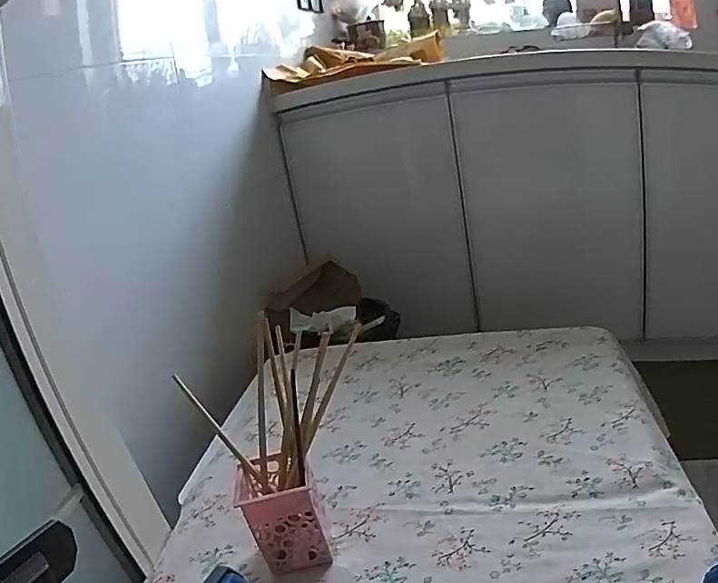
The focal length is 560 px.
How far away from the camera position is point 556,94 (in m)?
1.085

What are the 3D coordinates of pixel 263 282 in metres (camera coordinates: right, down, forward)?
(-0.204, -0.024, 1.195)

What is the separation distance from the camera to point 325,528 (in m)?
0.520

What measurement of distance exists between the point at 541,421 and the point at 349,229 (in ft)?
2.583

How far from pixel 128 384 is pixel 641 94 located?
1094 millimetres

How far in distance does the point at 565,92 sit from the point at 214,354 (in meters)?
0.866

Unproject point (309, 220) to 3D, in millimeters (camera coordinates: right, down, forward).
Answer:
(-122, -174, 1358)

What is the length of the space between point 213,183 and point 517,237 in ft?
2.164

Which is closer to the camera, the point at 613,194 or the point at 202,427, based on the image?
the point at 202,427

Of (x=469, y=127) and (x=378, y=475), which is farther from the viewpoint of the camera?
(x=469, y=127)

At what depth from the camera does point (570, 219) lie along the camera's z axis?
1.169 metres

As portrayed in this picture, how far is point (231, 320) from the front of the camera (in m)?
1.067

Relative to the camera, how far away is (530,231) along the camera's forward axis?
3.964ft

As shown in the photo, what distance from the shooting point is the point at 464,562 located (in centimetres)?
47.4

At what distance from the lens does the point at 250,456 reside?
70.9 cm

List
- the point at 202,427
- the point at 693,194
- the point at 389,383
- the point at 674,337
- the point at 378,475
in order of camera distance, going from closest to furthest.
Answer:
1. the point at 378,475
2. the point at 389,383
3. the point at 202,427
4. the point at 693,194
5. the point at 674,337

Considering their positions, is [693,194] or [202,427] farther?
[693,194]

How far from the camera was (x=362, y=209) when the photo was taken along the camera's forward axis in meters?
1.307

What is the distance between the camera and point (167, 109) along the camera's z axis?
91.0 cm

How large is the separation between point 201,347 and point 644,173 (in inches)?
37.59

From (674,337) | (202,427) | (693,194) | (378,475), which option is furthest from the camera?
(674,337)

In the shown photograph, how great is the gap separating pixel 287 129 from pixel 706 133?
931mm

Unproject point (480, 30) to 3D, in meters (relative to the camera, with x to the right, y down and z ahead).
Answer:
(0.333, -0.847, 1.619)
